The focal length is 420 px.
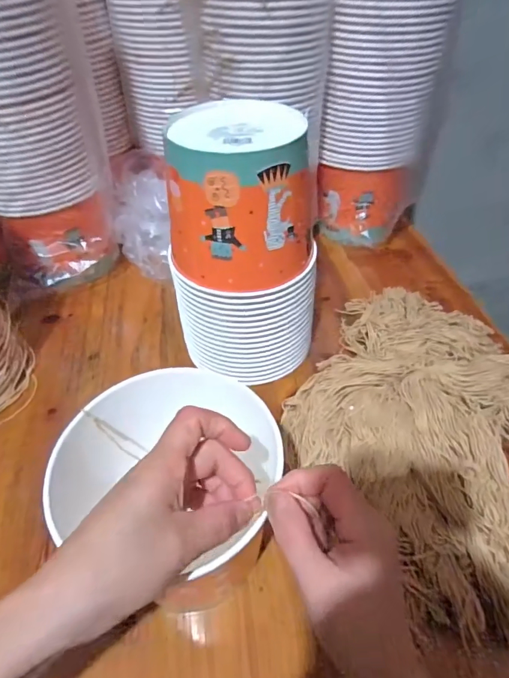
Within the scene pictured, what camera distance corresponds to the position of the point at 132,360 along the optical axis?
1.840 ft

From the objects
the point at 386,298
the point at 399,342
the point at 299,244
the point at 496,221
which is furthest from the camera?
the point at 496,221

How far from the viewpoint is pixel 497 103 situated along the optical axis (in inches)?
50.99

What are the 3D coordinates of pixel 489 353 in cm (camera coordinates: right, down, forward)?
(27.2, 1.6, 48.8)

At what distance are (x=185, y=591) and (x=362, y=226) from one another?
0.576m

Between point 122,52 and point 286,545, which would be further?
point 122,52

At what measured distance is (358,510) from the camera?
0.815 feet

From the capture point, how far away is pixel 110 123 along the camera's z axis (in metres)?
0.659

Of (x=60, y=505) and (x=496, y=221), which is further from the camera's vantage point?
(x=496, y=221)

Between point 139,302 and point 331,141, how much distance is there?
14.80 inches

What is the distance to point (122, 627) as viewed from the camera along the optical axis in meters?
0.351

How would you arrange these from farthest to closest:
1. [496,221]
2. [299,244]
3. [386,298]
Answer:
1. [496,221]
2. [386,298]
3. [299,244]

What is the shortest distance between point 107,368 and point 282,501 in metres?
0.366

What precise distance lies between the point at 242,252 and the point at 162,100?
16.23 inches

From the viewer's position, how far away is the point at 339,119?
60.8 centimetres

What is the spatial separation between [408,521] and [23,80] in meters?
0.625

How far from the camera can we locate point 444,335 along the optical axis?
0.502 meters

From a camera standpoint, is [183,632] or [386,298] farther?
[386,298]

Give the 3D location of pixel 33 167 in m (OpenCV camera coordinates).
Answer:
(-0.291, -0.226, 0.555)

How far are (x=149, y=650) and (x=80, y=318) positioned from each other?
438mm

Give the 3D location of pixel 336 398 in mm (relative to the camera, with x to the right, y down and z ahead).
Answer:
(87, 64, 450)

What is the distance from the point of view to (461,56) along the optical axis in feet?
4.153

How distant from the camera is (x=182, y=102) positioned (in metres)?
0.658
